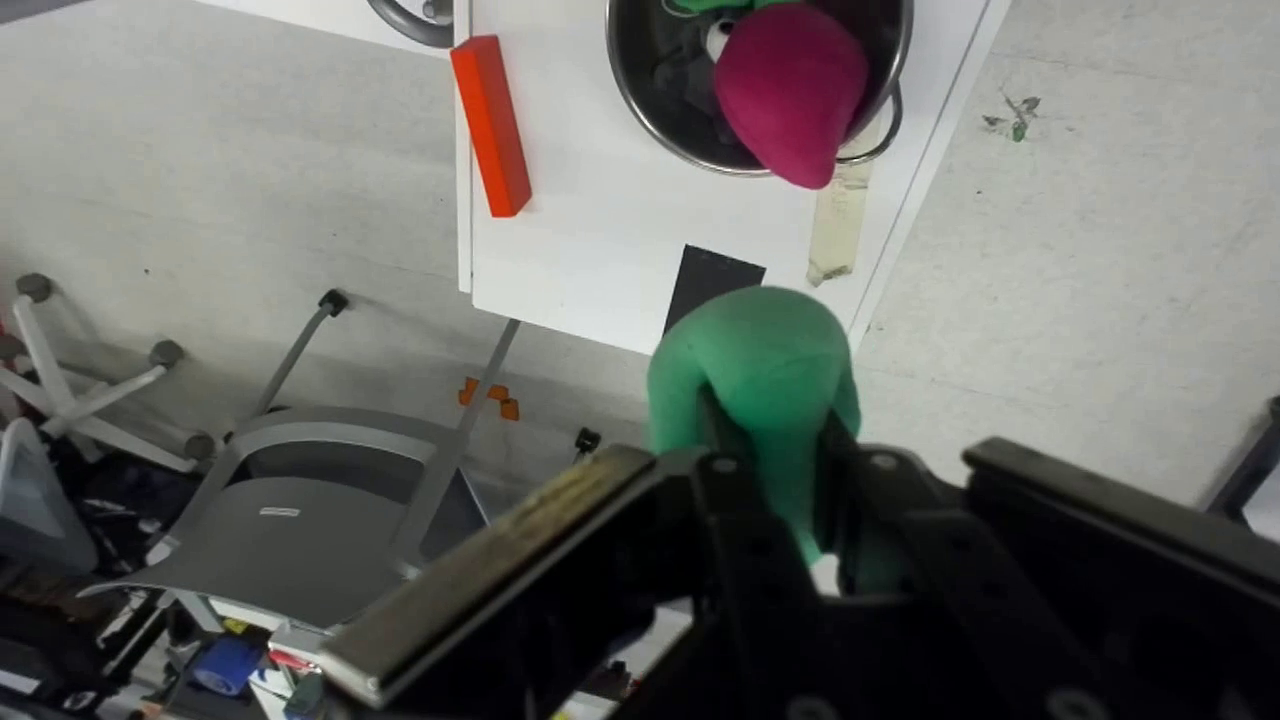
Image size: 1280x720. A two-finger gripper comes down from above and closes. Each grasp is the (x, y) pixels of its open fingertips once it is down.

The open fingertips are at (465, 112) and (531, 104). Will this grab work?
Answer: Yes

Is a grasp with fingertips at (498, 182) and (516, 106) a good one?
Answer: No

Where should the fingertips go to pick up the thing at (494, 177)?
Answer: [[462, 164], [548, 95]]

